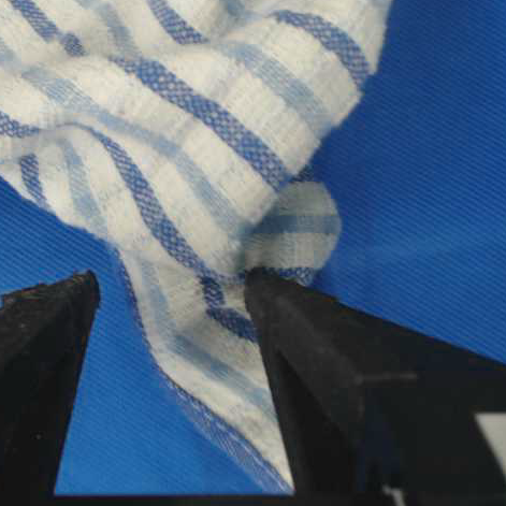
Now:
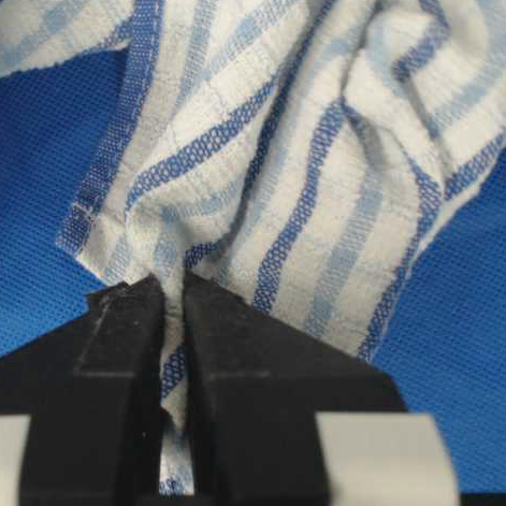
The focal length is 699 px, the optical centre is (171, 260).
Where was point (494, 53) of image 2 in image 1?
out of view
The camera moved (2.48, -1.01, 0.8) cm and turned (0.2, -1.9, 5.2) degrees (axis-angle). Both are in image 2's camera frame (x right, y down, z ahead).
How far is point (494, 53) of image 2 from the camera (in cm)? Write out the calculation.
Same point in image 1: out of view, so can't triangulate
Estimated depth ≈ 15.6 cm
